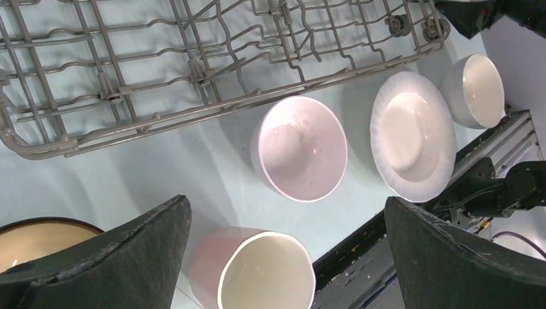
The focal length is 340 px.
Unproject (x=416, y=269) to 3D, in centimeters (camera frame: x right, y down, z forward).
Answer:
(4.8, 3.8, 10.9)

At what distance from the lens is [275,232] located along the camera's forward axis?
0.255m

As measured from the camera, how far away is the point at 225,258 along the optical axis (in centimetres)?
23.6

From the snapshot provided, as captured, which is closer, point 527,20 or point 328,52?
point 328,52

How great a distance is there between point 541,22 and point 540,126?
1.128 feet

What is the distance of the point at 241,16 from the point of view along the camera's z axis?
382mm

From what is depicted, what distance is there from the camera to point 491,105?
54.1 cm

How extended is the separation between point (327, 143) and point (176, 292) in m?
0.219

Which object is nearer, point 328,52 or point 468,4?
point 328,52

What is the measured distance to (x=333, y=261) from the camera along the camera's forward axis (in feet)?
1.377

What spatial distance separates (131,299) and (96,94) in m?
0.254

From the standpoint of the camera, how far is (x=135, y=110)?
12.59 inches

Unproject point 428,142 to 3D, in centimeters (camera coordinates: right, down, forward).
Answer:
(23.6, -1.9, 50.1)

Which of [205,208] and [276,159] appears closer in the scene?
[205,208]

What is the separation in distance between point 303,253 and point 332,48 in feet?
0.932

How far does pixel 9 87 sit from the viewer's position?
276mm

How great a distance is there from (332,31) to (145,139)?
27.5 cm

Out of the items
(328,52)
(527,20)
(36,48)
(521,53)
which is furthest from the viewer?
(521,53)

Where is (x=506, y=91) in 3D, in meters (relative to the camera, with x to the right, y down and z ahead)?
(0.519, -0.140, 0.724)

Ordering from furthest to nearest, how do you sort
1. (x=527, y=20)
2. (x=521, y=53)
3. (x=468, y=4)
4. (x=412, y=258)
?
(x=521, y=53), (x=468, y=4), (x=527, y=20), (x=412, y=258)

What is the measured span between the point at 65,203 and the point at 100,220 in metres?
0.030

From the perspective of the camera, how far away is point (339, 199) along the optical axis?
0.430m

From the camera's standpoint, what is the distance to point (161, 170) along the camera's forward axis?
326mm
